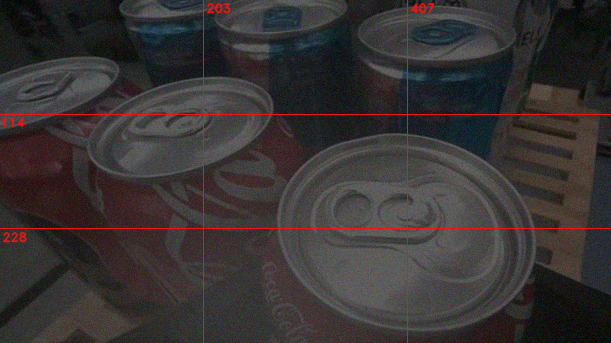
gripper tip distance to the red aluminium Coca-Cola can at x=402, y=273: 33 millimeters
